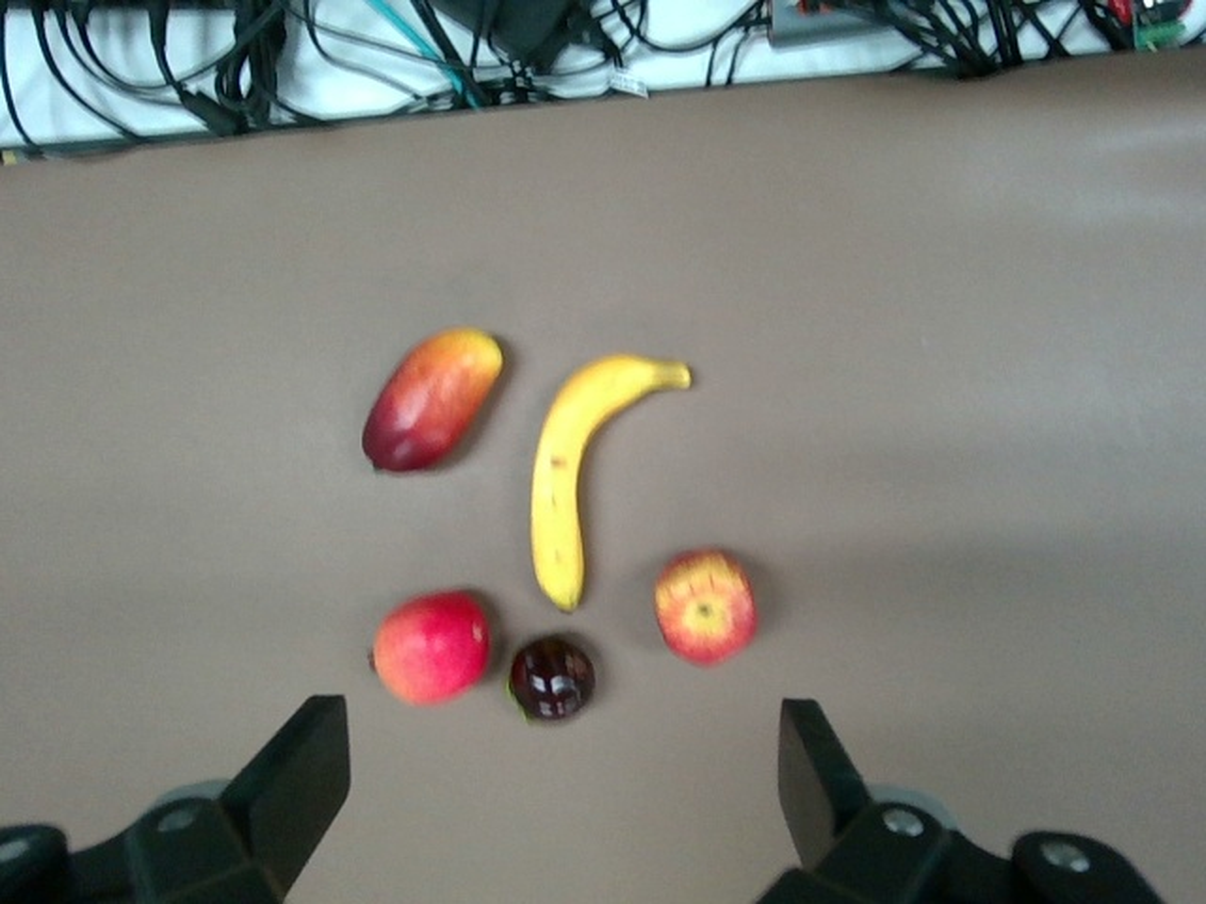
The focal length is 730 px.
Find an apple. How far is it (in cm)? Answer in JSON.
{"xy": [707, 607], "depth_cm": 46.6}
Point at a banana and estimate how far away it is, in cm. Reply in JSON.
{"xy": [560, 469], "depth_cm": 49.9}
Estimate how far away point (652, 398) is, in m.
0.533
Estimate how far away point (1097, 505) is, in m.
0.498
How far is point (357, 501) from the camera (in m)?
0.557
